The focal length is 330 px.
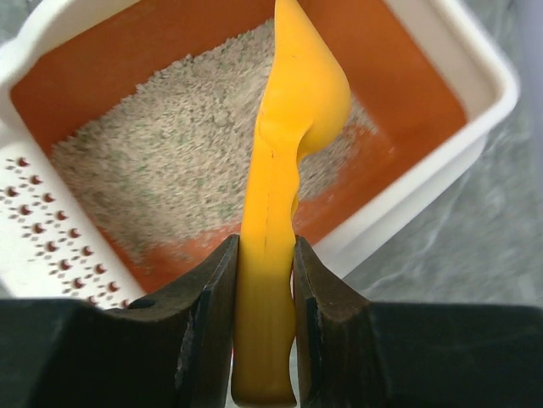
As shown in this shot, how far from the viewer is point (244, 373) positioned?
0.11 metres

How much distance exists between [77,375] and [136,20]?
11.63 inches

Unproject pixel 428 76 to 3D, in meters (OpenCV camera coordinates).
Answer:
(0.139, -0.115, 0.304)

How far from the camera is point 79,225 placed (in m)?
0.24

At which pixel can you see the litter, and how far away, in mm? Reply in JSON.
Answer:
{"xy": [160, 161], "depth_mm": 331}

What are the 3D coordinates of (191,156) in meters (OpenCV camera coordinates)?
(-0.086, -0.045, 0.330)

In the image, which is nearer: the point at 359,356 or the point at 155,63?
the point at 359,356

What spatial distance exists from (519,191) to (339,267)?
12.52 inches

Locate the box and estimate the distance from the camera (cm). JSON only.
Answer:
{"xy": [442, 50], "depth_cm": 27.3}

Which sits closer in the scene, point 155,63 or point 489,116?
point 489,116

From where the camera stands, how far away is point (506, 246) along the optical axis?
0.41m

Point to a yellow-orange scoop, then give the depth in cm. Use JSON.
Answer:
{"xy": [283, 153], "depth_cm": 14.9}

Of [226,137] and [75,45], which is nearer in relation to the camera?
[75,45]

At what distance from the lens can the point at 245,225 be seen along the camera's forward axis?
0.438 feet

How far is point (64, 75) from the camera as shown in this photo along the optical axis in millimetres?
255

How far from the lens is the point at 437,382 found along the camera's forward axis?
0.03 m

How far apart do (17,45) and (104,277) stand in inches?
6.52

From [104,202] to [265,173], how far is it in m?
0.25

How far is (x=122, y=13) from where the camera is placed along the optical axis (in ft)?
0.81

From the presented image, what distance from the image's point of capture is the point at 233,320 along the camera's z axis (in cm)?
11.7
